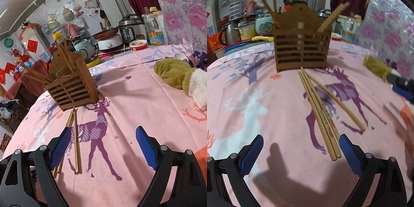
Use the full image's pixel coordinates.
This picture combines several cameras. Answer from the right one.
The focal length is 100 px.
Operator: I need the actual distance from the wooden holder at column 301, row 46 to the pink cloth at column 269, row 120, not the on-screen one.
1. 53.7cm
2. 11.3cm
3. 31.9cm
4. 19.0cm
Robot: 4. 19.0cm
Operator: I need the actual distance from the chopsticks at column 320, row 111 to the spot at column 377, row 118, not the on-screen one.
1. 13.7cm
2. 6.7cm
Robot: 1. 13.7cm
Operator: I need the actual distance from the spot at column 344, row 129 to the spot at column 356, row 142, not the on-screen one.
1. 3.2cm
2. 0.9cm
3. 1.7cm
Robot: 1. 3.2cm
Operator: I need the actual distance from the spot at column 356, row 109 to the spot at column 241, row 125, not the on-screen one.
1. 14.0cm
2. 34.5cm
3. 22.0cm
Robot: 3. 22.0cm
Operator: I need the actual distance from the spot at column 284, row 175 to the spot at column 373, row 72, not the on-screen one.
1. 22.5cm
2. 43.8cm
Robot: 2. 43.8cm
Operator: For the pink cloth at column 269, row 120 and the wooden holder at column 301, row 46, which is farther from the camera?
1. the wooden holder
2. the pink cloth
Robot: 1. the wooden holder
